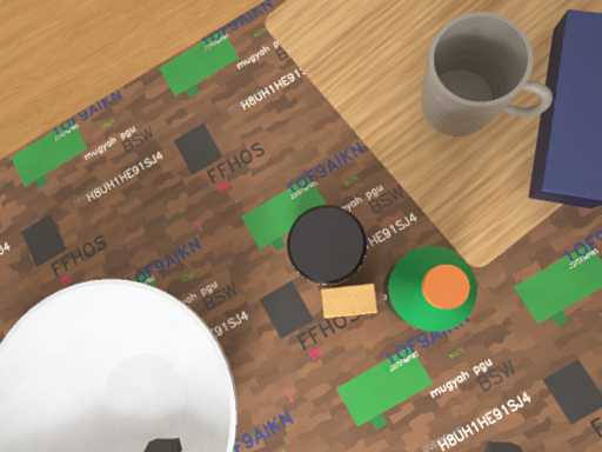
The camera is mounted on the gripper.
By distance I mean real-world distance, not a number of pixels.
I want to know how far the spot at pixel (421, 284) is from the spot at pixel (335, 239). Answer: 16.3 cm
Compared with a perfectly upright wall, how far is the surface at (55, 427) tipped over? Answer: 48 deg
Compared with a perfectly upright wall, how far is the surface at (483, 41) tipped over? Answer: 2 deg
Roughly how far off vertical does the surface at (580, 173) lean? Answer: 90 deg
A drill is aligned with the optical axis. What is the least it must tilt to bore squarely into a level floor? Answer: 11 deg
